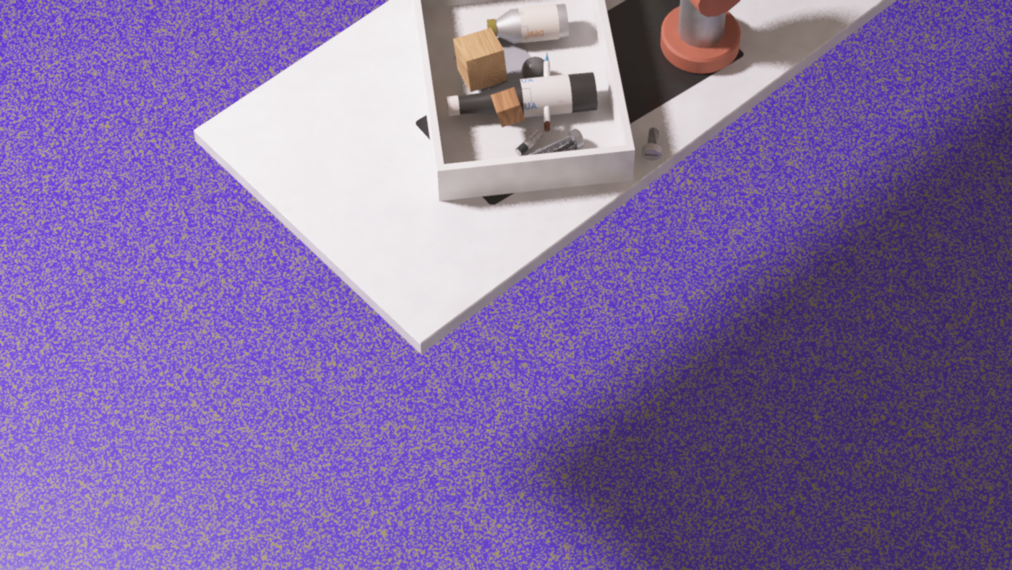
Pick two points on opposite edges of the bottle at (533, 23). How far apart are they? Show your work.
Real span: about 12.1 cm
Edge pixels: (491, 28), (567, 20)
Span in the image = sqrt((567 - 491)^2 + (28 - 20)^2) = 76 px
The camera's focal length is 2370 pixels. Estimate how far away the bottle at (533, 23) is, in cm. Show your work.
Distance from the camera = focal length * real span / span in the image = 2370 * 12.1 / 76 = 377.3 cm
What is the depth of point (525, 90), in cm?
366.1
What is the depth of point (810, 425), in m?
4.373
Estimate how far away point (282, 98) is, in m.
3.736
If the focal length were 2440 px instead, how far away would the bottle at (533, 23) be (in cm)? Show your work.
Distance from the camera = focal length * real span / span in the image = 2440 * 12.1 / 76 = 388.5 cm
